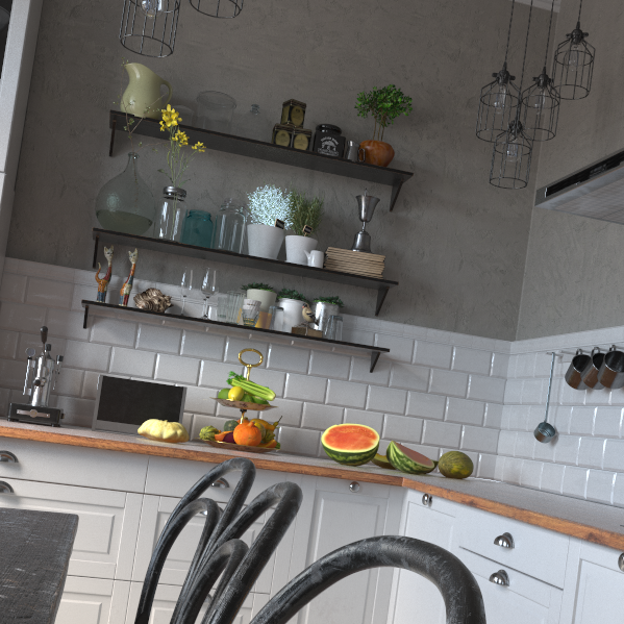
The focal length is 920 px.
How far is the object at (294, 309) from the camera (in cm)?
409.6
